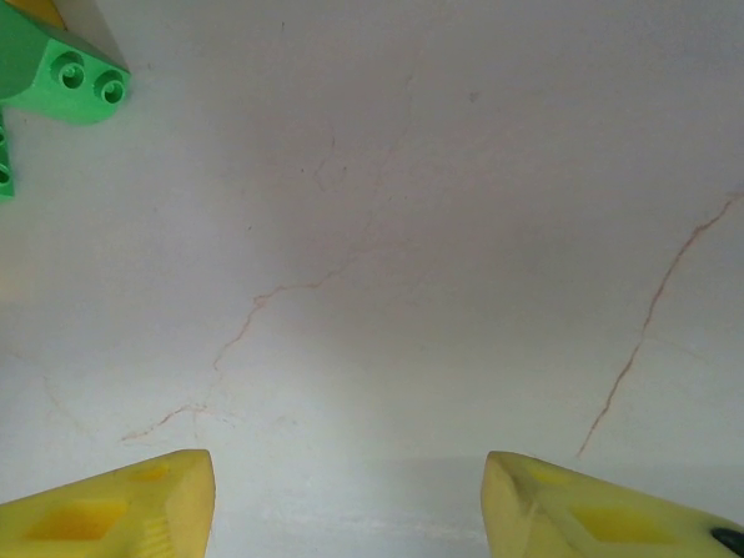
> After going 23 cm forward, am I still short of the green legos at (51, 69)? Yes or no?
no
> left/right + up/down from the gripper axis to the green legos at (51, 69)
left 9.1 cm, up 6.8 cm
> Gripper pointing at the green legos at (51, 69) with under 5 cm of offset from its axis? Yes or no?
no
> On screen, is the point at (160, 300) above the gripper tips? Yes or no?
yes
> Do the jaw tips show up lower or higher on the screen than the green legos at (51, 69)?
lower
